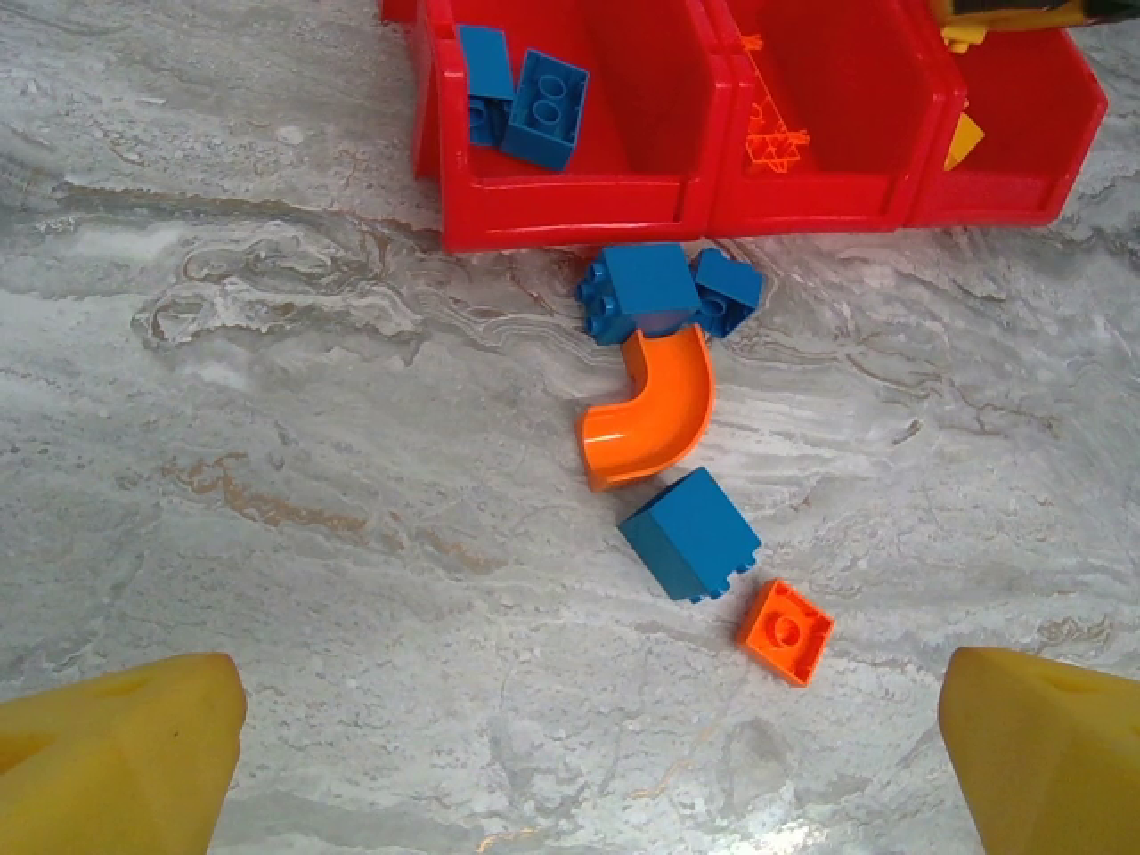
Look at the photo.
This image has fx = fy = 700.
Given a 0.09 m finger opening, is the blue cube at pixel (638,285) too wide? Write 1 for yes and 0 for no. 0
Is the blue brick at pixel (690,535) narrow enough for fingers limited to a 0.021 m opening? Write 1 for yes and 0 for no. 0
vertically in the picture, does the blue cube at pixel (638,285) go down or up to reach the blue brick at pixel (690,535)? Down.
Picture the camera frozen in place: which way must the small orange square brick at pixel (786,631) move to reach the horizontal centre of the image? Left.
Which vertical direction in the frame gets the small orange square brick at pixel (786,631) over to the blue cube at pixel (638,285)? Up.
